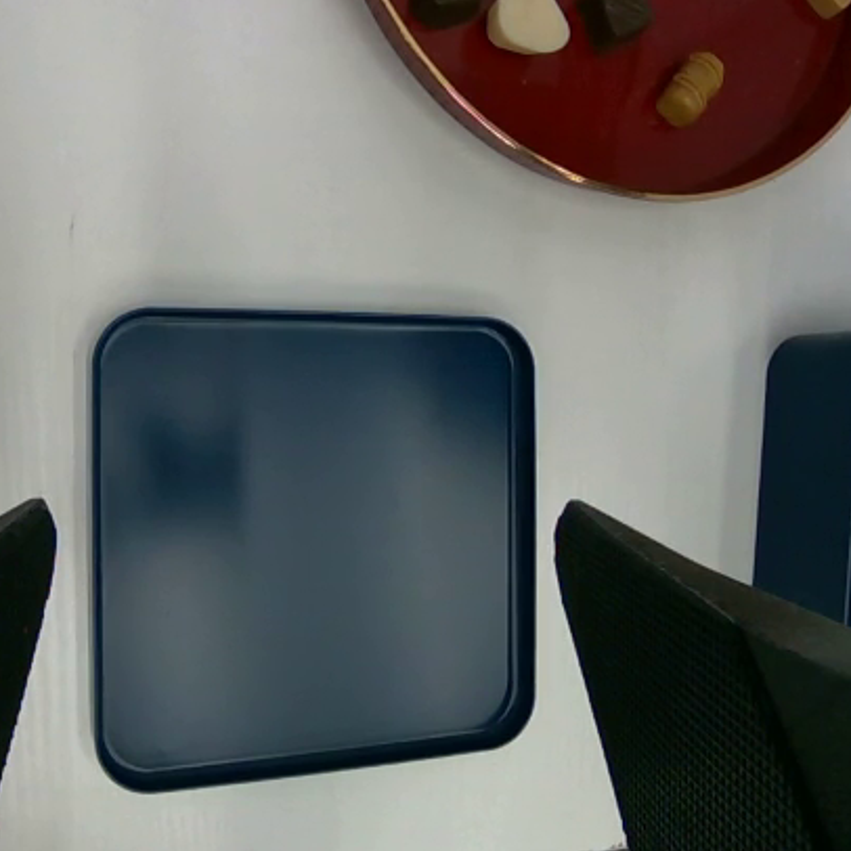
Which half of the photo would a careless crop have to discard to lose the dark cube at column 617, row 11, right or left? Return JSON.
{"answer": "right"}
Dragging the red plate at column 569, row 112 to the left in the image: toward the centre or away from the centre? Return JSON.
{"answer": "toward the centre"}
